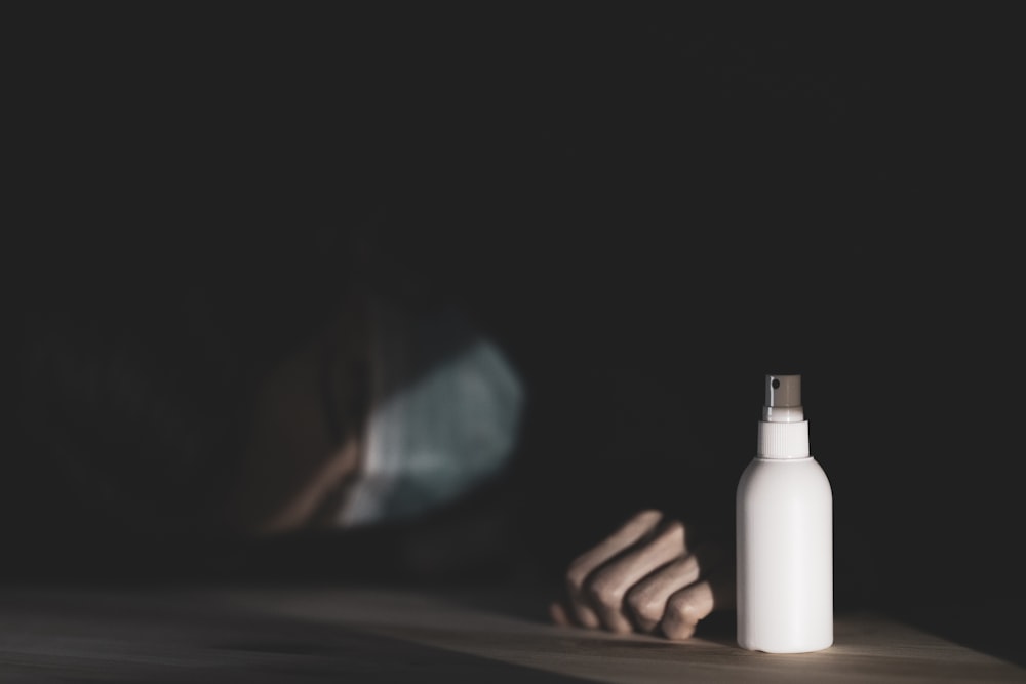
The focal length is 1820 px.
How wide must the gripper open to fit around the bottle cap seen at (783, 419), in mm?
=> 23 mm.
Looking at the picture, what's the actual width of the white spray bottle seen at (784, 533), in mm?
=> 47 mm.
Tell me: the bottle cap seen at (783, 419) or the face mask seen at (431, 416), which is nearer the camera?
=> The bottle cap.
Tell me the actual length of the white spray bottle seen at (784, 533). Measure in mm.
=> 139 mm.
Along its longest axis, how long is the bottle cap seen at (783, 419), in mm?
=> 42 mm.
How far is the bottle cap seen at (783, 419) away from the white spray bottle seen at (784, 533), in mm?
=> 57 mm.
